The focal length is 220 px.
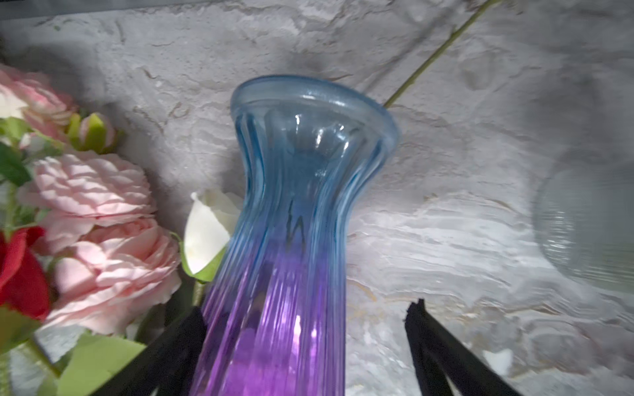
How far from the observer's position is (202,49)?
0.655 feet

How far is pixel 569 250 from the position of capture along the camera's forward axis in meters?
0.172

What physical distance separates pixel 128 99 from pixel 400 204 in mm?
250

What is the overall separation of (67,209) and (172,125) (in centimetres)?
9.1

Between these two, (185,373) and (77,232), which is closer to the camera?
(185,373)

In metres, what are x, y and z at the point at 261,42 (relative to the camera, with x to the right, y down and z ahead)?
(-0.040, -0.126, 0.200)

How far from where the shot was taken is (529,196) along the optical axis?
18.3 cm

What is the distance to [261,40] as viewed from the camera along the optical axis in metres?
0.200

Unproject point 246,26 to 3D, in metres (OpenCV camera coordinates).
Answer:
(-0.053, -0.142, 0.202)

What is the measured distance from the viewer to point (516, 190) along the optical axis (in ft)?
0.602

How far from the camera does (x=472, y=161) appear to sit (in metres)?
0.186

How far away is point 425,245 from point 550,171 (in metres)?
0.121

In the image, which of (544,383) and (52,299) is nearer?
(52,299)

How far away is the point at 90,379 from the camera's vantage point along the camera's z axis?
10.8 centimetres

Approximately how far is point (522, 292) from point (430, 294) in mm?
72

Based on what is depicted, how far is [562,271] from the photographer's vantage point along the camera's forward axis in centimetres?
17.5

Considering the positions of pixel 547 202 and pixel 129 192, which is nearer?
pixel 129 192

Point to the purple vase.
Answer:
(301, 191)
